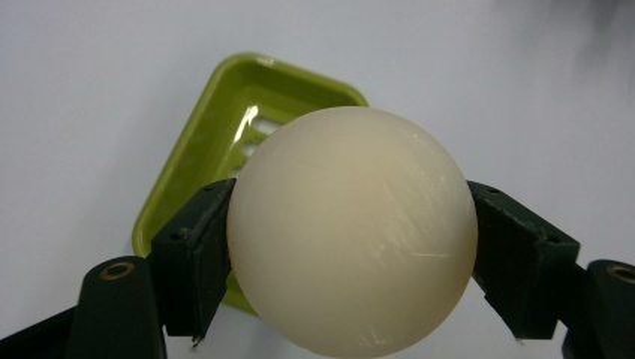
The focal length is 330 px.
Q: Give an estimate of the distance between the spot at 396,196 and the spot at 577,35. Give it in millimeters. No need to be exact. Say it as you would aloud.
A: two hundred eighty-five millimetres
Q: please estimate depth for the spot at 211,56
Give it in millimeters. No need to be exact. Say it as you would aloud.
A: two hundred twenty-eight millimetres
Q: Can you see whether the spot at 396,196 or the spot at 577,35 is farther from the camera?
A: the spot at 577,35
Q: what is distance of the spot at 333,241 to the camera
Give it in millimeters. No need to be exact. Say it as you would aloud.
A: seventy-four millimetres
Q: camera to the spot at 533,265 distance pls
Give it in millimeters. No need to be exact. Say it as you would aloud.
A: sixty-eight millimetres
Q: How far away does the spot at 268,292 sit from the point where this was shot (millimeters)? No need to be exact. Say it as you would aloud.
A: seventy-seven millimetres
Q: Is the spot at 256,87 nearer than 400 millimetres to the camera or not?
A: yes
